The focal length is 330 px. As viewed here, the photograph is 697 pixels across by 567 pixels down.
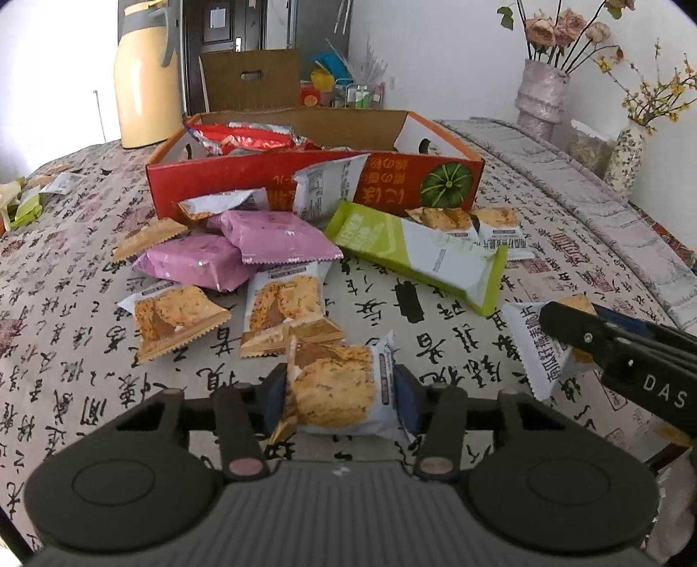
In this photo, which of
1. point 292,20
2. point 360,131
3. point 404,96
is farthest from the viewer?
point 292,20

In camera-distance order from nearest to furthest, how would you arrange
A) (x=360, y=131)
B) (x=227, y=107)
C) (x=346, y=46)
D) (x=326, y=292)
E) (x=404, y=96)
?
(x=326, y=292) < (x=360, y=131) < (x=227, y=107) < (x=404, y=96) < (x=346, y=46)

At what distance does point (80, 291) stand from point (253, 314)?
0.169 m

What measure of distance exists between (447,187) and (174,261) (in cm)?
25.7

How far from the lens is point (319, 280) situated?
22.1 cm

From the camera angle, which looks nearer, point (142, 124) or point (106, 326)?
point (106, 326)

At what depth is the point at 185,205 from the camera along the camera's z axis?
23.6 cm

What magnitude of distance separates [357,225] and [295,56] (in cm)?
119.3

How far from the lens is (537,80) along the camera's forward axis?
0.554 metres

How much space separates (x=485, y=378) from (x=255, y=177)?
0.782 feet

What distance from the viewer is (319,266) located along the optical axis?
228 millimetres

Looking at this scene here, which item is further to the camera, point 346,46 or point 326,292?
point 346,46

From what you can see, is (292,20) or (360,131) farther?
(292,20)

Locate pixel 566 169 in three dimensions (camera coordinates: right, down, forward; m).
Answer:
(0.471, -0.257, 0.532)

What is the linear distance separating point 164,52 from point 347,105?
5.753ft

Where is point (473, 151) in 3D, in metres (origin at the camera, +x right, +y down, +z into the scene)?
(0.138, -0.148, 0.302)

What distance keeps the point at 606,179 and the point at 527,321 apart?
607 millimetres

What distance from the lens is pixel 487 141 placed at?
58.9 centimetres

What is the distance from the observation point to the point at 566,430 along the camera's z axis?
0.063 meters

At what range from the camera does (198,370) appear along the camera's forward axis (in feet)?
0.579

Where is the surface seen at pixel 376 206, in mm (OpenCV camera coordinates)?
(32, -83, 308)

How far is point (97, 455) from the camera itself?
5.0cm

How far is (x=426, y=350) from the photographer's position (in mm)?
201
